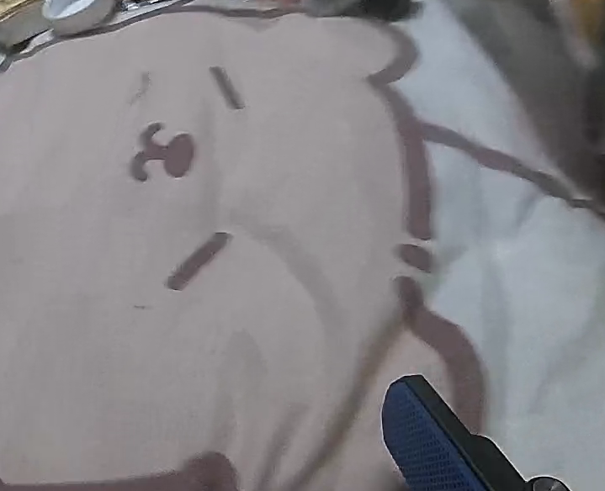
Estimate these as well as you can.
Of the spot at (x=315, y=390) and the spot at (x=114, y=97), the lower depth value goes to the spot at (x=315, y=390).
Of the spot at (x=124, y=89) and the spot at (x=596, y=388), the one farther from the camera is the spot at (x=124, y=89).
The distance between the lens and the spot at (x=411, y=290) is 167 millimetres.
Of the spot at (x=119, y=374) and the spot at (x=390, y=470), the one sitting further away is the spot at (x=119, y=374).
The straight-line distance between the spot at (x=124, y=89) and the spot at (x=390, y=470) is 226 millimetres.
Taking depth into account, the spot at (x=596, y=388) and the spot at (x=114, y=97) are 252 millimetres apart.
